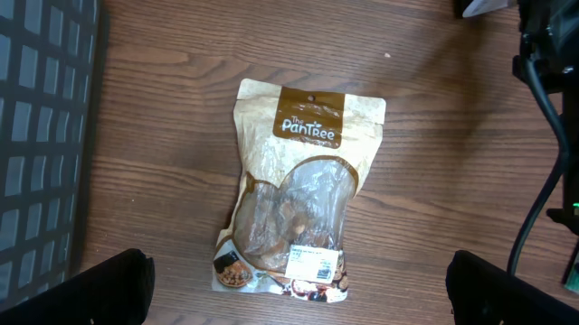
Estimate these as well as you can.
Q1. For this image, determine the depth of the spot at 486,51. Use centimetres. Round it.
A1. 34 centimetres

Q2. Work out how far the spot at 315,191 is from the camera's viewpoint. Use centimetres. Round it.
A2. 30 centimetres

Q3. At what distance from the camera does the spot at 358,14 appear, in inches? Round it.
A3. 13 inches

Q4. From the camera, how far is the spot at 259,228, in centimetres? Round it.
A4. 29 centimetres

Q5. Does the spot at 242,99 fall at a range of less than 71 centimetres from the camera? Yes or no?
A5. yes

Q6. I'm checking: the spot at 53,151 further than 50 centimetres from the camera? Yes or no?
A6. no

